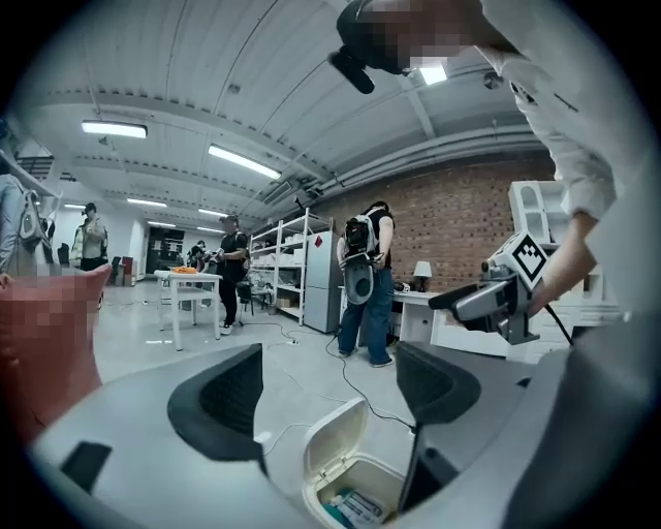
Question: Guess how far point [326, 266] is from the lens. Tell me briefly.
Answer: It's roughly 226 cm from the lens.

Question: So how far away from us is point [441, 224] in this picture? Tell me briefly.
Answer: About 172 cm from the camera.

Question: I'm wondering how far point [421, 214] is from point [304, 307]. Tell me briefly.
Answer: It comes to 230 cm.

